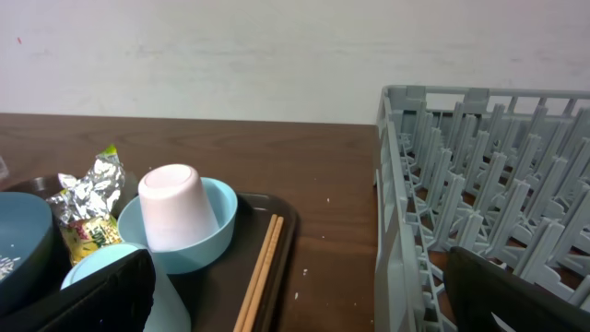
If this photo were mirrored left to right, would the bowl located at [28, 233] end up on the left half? Answer: no
Where should a robot be, right or left of the foil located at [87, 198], to push it away from the side edge of the picture it's nearest? Answer: left
